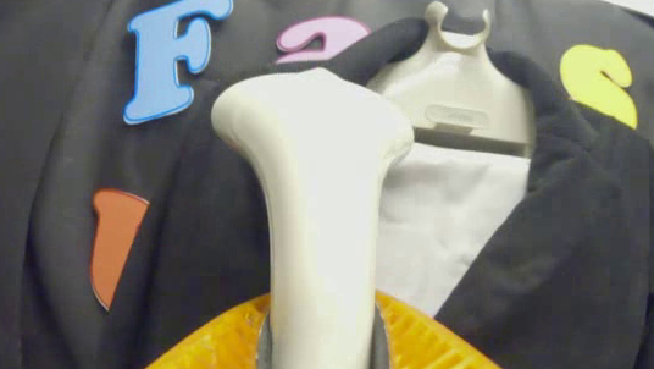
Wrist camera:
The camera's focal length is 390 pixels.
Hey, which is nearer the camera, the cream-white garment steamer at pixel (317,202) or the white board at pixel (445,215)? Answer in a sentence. Of the cream-white garment steamer at pixel (317,202) and the white board at pixel (445,215), the shallower in depth is the cream-white garment steamer.
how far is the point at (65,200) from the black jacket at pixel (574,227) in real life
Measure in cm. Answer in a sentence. The distance of the black jacket at pixel (574,227) from the point at (65,200) is about 79.1 cm.
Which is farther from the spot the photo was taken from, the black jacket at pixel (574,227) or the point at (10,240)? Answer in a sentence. Given the black jacket at pixel (574,227) and the point at (10,240), the farther one from the lens is the point at (10,240).
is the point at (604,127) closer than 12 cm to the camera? No.
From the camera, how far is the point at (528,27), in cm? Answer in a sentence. The camera is separated from the point at (528,27) by 71.2 cm.
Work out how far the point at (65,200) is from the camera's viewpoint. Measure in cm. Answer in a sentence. From the lens, the point at (65,200) is about 64.5 cm away.
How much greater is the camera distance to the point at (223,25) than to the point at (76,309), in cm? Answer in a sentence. The difference in camera distance, the point at (223,25) minus the point at (76,309), is 14.5 cm.
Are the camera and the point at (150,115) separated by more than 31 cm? Yes.
